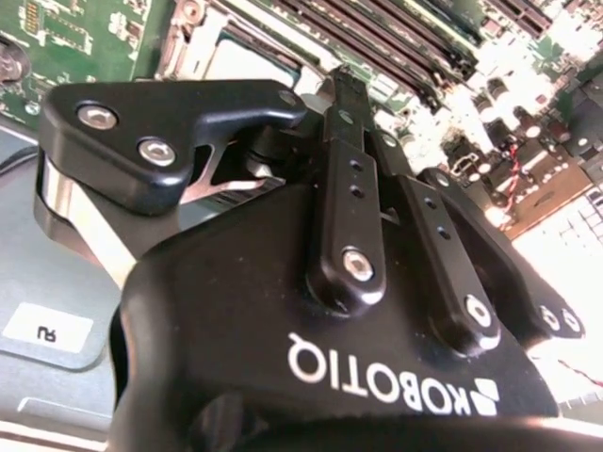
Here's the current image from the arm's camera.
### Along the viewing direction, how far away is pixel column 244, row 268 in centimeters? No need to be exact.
6

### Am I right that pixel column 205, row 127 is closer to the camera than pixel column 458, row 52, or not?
Yes

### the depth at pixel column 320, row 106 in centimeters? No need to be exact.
13

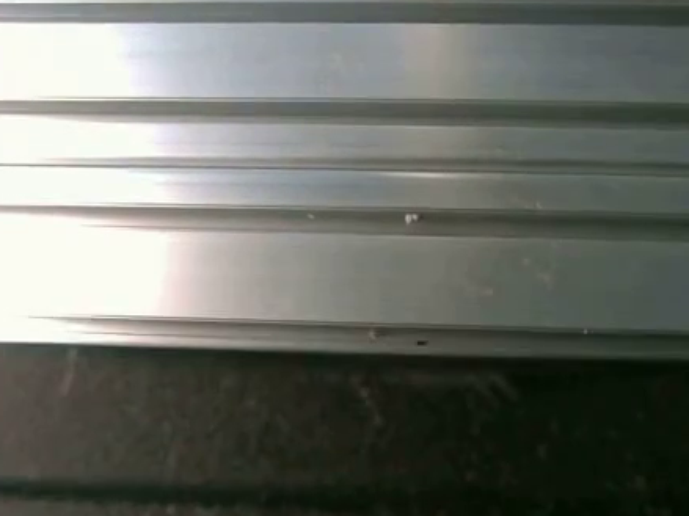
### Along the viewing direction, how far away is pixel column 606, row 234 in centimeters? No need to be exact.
21

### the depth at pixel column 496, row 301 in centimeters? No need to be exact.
21

